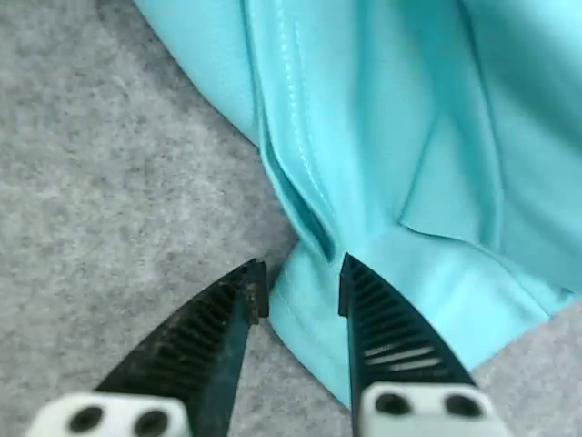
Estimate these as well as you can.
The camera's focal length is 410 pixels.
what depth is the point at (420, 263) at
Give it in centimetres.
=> 15.4 centimetres, roughly.
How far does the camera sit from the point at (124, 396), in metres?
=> About 0.077 metres.
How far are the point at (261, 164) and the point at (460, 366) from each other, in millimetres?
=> My estimate is 87 millimetres.
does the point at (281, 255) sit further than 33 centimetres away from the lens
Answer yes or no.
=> no
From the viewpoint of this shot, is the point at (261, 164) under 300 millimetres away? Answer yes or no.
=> yes
